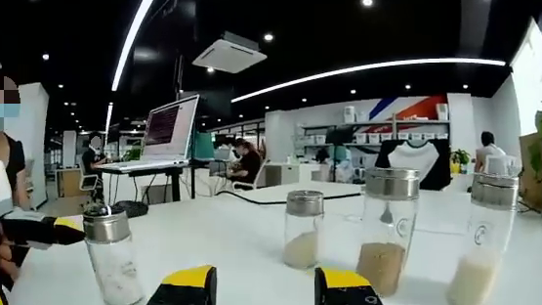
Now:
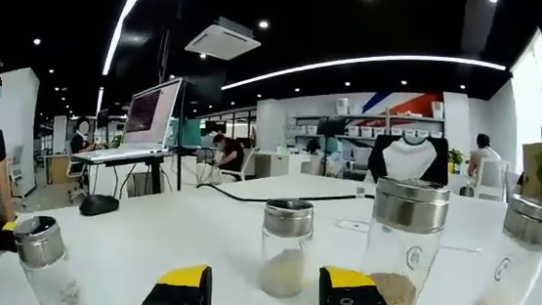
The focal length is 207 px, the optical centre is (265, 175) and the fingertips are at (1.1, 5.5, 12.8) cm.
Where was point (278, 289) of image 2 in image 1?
[298, 261]
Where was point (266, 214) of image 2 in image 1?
[287, 201]
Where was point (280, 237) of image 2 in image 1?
[299, 216]
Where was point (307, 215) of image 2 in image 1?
[318, 199]
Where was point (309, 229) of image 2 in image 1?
[321, 210]
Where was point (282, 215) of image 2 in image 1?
[299, 199]
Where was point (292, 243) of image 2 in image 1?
[308, 225]
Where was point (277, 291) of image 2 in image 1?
[297, 263]
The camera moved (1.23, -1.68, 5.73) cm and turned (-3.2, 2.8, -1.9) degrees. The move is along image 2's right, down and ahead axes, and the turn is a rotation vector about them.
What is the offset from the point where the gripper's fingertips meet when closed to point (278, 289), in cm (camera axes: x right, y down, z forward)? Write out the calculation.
Match in image 1: (298, 261)
Lens distortion: too large to triangulate
Depth by eye ~ 17.2 cm
Right of the camera ~ 1.2 cm
Down from the camera ~ 10.7 cm
Offset = (right, down, depth) - fingertips = (1.2, 10.7, 17.2) - (1.1, 5.5, 12.8) = (0.1, 5.2, 4.4) cm
Between the fingers? no
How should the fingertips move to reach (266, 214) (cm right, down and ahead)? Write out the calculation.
Match in image 1: (287, 201)
Lens distortion: small
Corrected for the turn = (287, 201) rotated by (3.2, -2.8, 1.9) degrees = (276, 190)
Parallax in y = 190 - 214 = -24 px
Pixels from centre = 190 - 175 = 15 px
Depth = (focal length * move down - pixels from centre * move ahead) / parallax = (207 * (-1.68) - 15 * 5.73) / (-24) = (-347.76 - 85.95) / (-24) = -433.71 / (-24) = 18.1 cm
Right of the camera = (x - centre x) * depth / focal length = (266 - 265) * 18.1 / 207 = 0.1 cm
Down from the camera = (y - centre y) * depth / focal length = (214 - 175) * 18.1 / 207 = 3.4 cm
Offset = (right, down, depth) - fingertips = (0.1, 3.4, 18.1) - (1.1, 5.5, 12.8) = (-1.0, -2.1, 5.3) cm
Between the fingers? no
